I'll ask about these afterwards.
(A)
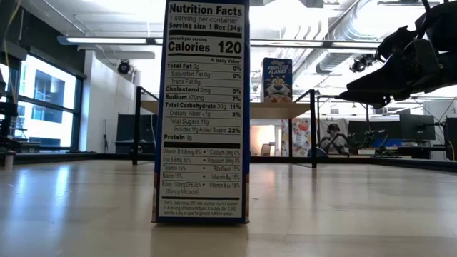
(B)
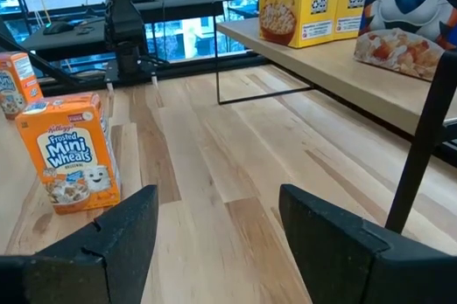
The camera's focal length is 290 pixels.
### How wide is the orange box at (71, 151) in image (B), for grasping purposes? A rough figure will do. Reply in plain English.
My estimate is 8 cm.

